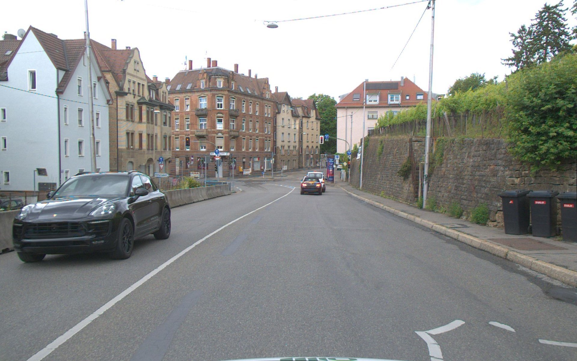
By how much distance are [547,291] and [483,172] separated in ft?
28.8

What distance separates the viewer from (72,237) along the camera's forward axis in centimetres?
880

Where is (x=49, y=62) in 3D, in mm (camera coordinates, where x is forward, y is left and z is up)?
(42828, 21539, 9656)

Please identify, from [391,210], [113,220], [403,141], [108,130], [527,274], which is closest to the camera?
[527,274]

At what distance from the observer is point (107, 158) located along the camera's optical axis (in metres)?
53.2

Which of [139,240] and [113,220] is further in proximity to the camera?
[139,240]

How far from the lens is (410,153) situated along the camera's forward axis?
2641cm

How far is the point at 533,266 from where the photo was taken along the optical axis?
880cm

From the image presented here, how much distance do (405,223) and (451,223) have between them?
183cm

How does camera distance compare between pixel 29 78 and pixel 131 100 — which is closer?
pixel 29 78

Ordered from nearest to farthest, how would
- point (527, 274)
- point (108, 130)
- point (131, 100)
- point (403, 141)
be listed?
point (527, 274), point (403, 141), point (108, 130), point (131, 100)

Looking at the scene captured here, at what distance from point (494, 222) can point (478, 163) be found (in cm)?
256

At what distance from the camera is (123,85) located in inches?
2243

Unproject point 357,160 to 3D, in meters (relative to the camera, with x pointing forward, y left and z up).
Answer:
(60.13, -8.01, 1.97)

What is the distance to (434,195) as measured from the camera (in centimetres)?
1995

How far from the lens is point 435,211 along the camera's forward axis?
19.2 metres

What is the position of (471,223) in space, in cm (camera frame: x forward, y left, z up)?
(1515, -556, -136)

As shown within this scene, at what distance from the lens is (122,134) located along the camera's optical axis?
57.1 meters

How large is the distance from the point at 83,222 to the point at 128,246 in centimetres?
94

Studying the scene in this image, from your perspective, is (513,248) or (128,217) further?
(513,248)

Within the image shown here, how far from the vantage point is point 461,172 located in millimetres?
17560

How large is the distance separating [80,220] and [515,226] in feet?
32.6

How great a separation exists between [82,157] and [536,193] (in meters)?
44.9
